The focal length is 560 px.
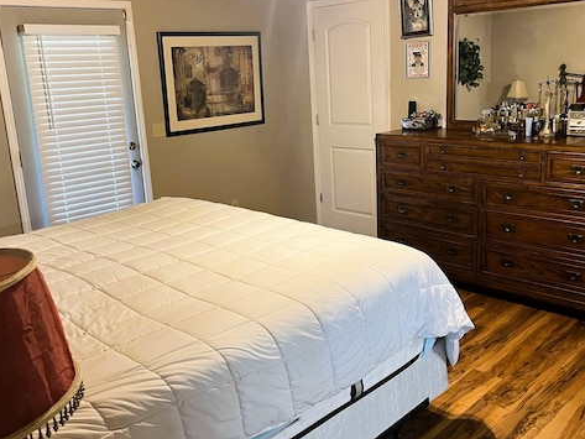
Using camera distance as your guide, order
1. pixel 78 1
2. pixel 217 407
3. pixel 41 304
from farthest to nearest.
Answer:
pixel 78 1 > pixel 217 407 > pixel 41 304

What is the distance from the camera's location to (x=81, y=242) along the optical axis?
2.75m

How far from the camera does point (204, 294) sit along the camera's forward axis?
2.03 meters

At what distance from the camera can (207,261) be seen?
7.79 feet

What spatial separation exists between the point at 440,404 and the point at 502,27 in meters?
2.56

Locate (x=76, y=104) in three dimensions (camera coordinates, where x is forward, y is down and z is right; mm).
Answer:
(3937, -818, -1538)

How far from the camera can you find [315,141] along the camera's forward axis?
17.3ft

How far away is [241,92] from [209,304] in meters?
3.40

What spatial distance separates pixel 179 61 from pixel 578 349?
11.6 ft

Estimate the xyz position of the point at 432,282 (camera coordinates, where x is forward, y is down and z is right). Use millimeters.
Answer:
(2327, 259, 576)

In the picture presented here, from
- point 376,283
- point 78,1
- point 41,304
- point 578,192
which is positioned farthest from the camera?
point 78,1

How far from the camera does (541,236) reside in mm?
3421

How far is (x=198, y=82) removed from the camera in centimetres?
472

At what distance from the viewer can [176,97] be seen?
180 inches

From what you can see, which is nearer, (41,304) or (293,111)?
(41,304)

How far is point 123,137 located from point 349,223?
2157 millimetres

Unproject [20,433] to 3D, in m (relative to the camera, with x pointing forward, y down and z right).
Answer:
(0.80, 0.30, -0.38)

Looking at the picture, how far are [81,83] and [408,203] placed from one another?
2.51m

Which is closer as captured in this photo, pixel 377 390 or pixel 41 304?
pixel 41 304

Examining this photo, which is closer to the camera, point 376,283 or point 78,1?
point 376,283

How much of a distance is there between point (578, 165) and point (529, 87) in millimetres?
823

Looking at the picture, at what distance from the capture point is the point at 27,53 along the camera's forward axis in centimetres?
369

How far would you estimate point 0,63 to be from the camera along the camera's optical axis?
3611mm
